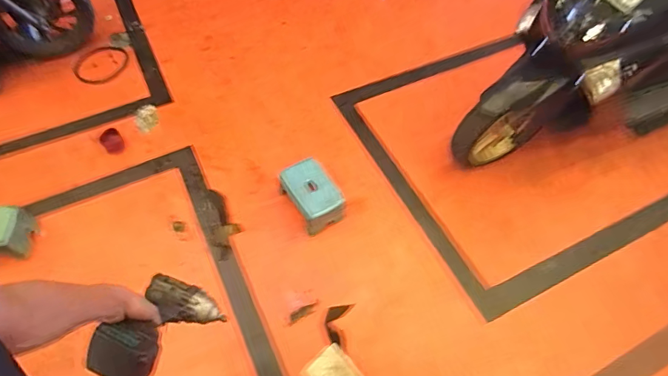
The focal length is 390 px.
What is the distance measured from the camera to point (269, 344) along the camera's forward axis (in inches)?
55.19

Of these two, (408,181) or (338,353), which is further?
(408,181)

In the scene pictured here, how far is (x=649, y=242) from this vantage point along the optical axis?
1685mm

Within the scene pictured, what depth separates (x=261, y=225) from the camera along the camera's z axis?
5.398 feet

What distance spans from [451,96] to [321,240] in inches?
40.06

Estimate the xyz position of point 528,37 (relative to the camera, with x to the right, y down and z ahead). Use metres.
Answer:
(0.712, -0.550, 1.502)

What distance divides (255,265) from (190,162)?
0.61m

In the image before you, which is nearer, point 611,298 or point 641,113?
point 611,298

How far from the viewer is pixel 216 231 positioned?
1611mm

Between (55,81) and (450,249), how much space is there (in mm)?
2155

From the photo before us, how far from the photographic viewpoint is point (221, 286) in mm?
1518

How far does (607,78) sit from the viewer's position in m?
1.32

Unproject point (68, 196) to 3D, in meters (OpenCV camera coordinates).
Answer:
(-1.164, 0.037, 1.653)

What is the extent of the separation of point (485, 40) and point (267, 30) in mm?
1283

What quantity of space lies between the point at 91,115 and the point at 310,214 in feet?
4.15

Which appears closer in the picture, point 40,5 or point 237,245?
point 237,245

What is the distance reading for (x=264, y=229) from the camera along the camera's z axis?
163.7cm

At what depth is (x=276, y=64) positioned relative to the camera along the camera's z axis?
219.4 centimetres

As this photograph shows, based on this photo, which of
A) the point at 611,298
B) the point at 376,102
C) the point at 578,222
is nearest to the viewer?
the point at 611,298

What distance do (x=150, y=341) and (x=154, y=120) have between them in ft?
5.01

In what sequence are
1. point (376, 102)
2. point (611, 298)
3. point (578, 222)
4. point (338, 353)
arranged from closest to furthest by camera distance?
point (338, 353) → point (611, 298) → point (578, 222) → point (376, 102)

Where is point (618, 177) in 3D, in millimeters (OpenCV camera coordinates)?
(1297, -48, 1881)

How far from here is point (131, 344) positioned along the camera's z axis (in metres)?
0.62
